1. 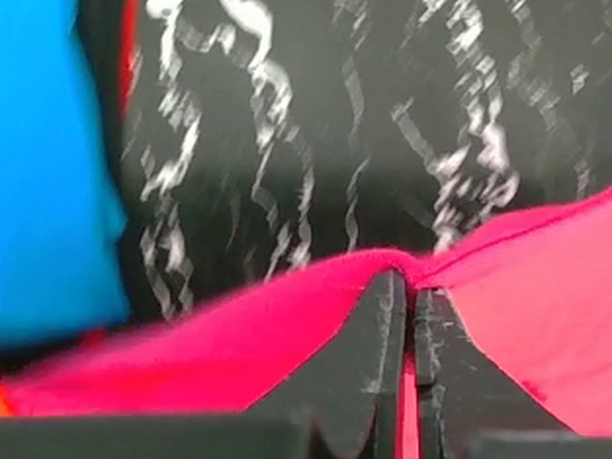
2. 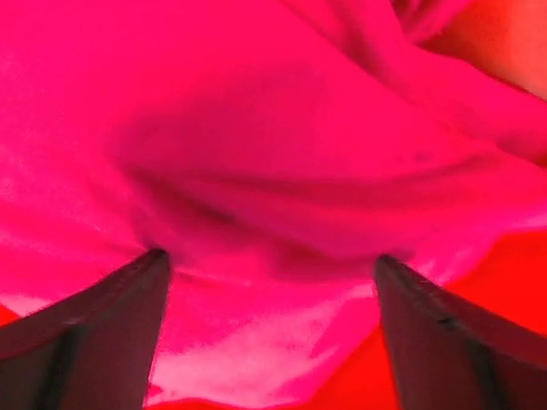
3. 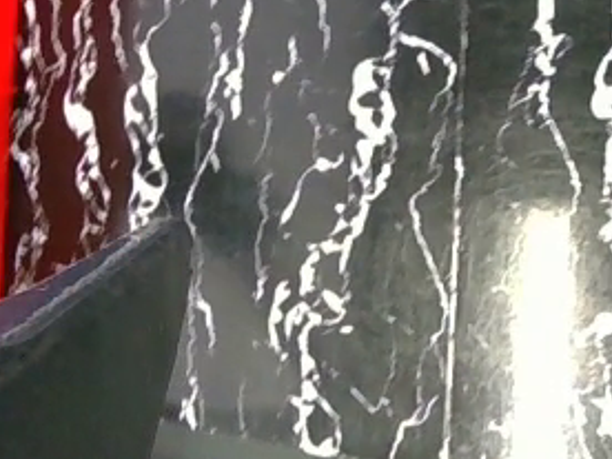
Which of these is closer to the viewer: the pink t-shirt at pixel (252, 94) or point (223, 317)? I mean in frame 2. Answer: The pink t-shirt at pixel (252, 94)
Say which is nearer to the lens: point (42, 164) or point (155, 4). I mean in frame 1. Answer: Point (42, 164)
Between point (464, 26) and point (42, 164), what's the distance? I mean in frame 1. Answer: 0.27 m
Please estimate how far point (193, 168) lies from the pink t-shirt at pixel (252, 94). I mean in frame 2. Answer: 0.03 m
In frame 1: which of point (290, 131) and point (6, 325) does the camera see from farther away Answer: Point (290, 131)
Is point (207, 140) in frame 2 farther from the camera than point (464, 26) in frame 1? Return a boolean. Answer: False
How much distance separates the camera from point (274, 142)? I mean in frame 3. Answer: 0.48 m
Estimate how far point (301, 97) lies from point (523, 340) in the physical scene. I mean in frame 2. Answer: 0.08 m
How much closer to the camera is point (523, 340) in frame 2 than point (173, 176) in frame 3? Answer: 0.44 m
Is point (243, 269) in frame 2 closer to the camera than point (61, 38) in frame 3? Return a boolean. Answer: True
